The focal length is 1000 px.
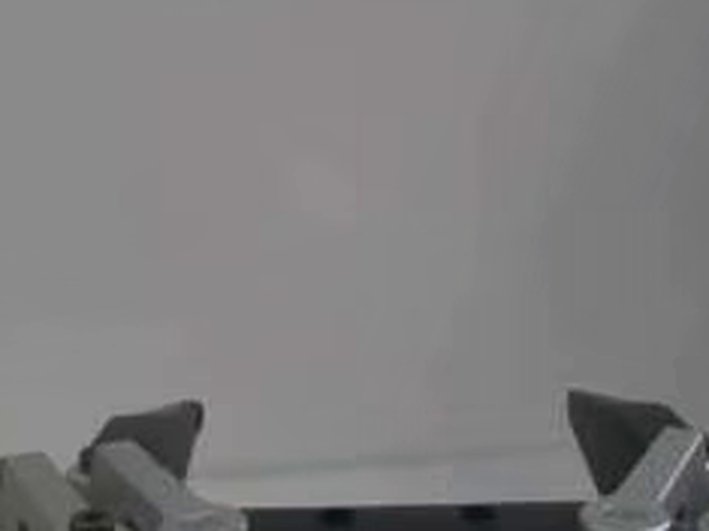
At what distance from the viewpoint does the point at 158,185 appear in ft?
1.91

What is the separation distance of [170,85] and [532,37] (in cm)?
22.0

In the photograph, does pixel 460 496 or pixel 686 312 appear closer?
pixel 460 496

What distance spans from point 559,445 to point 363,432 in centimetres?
12.2

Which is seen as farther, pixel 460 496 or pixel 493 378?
pixel 493 378

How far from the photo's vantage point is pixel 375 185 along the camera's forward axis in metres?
0.60

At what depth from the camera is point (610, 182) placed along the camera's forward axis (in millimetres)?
619

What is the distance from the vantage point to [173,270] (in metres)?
0.59

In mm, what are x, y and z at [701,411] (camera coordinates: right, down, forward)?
(225, 94, 648)

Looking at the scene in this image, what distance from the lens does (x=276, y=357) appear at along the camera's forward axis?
23.79 inches

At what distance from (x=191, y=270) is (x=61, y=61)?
0.14 metres

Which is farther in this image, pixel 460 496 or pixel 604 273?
pixel 604 273

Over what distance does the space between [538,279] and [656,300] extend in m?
0.08

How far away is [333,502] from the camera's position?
547 millimetres

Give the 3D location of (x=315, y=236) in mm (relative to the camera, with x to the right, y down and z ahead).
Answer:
(-23, -18, 598)

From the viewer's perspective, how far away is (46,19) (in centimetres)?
55.9

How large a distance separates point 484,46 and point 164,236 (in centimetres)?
22.3

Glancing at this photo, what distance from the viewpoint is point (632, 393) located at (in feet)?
2.10

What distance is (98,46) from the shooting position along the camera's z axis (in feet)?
1.85

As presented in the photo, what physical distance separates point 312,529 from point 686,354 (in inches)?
20.64

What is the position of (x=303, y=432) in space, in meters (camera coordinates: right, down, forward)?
(-0.031, 0.101, 0.611)
